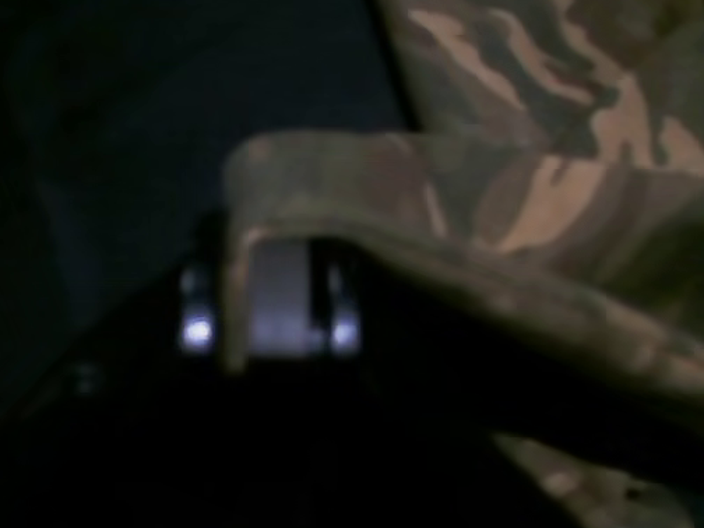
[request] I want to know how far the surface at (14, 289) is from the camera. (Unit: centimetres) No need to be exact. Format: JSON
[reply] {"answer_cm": 31}
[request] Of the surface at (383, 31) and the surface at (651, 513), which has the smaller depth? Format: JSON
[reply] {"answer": "surface at (651, 513)"}
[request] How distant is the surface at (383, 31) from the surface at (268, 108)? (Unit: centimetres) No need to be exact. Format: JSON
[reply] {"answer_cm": 5}
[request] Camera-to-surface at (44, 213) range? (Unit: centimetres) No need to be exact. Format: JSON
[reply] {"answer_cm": 32}
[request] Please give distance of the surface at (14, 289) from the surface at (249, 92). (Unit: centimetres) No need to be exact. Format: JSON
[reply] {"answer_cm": 13}
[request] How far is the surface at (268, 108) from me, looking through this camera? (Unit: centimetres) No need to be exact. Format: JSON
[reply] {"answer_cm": 31}
